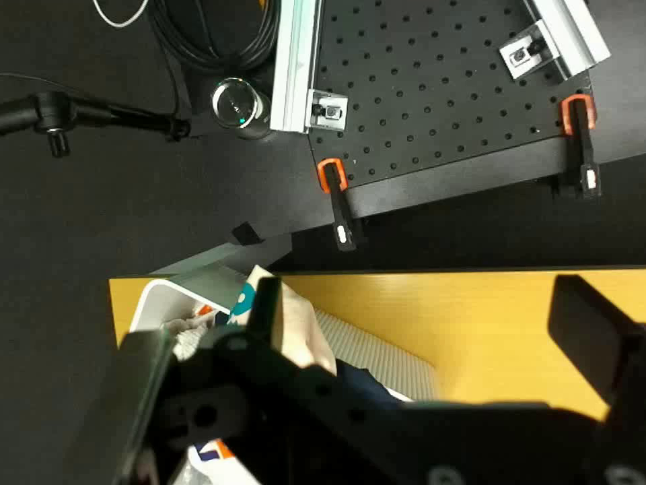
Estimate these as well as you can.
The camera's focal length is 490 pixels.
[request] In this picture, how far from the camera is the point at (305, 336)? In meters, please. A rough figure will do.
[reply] 0.47 metres.
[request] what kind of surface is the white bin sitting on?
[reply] a yellowish wooden surface
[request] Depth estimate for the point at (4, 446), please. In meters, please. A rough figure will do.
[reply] 2.00 metres.
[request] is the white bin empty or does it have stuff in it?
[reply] it has stuff in it
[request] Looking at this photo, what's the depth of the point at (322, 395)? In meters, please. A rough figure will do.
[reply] 0.09 metres.
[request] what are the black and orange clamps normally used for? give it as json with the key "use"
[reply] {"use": "holding things firmly in place, like fixing a board to a table"}
